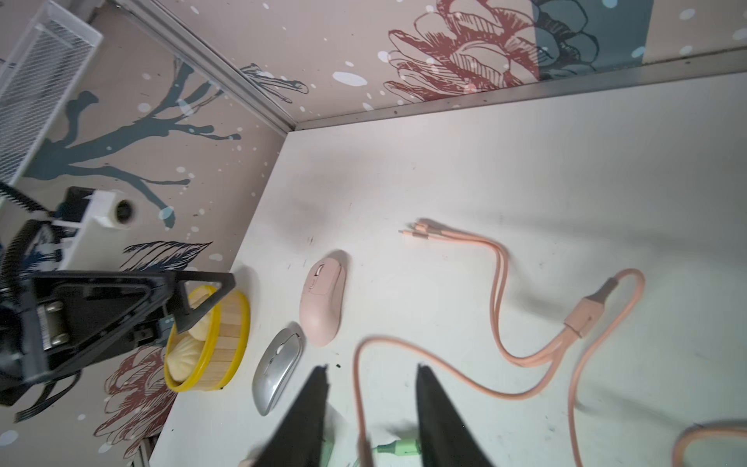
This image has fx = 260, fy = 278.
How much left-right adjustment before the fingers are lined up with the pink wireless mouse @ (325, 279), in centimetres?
It's 6.4 centimetres to the left.
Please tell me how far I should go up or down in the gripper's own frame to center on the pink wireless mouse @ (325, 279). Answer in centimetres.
Shift 12.4 centimetres down.
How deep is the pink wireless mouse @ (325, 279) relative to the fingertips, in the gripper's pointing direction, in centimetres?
Approx. 22.5 centimetres.
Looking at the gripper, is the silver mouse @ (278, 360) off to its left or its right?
Should be left.
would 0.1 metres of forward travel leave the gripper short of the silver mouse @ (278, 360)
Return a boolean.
true
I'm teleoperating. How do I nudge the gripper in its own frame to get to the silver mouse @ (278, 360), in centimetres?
Go 13.1 centimetres to the left, 22.6 centimetres down and 18.7 centimetres forward.
